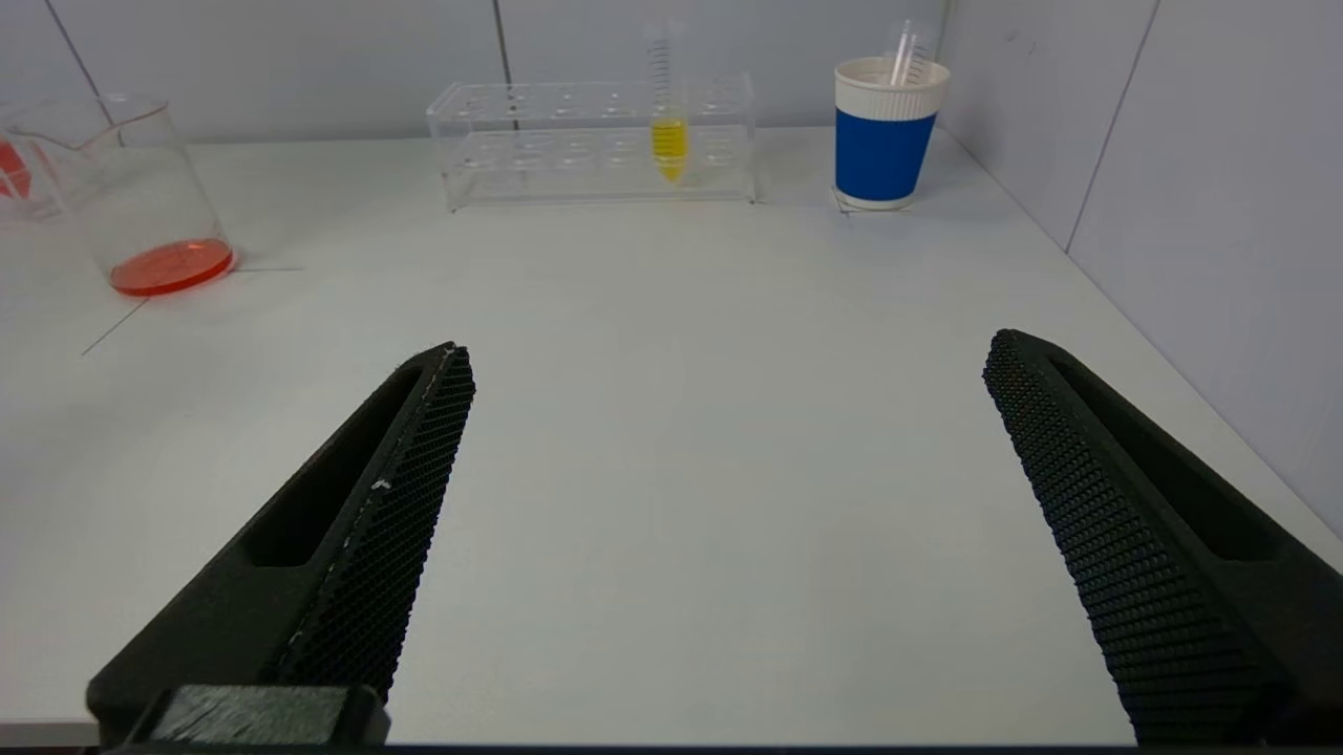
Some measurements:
gripper aperture needed for the cup located at (883, 111)? Use a full sentence. Answer: The real-world width of the cup located at (883, 111) is close to 63 mm.
How far back from the lens is the cup located at (883, 111)? Use a full sentence. Answer: Measured from the camera, the cup located at (883, 111) is 451 mm away.
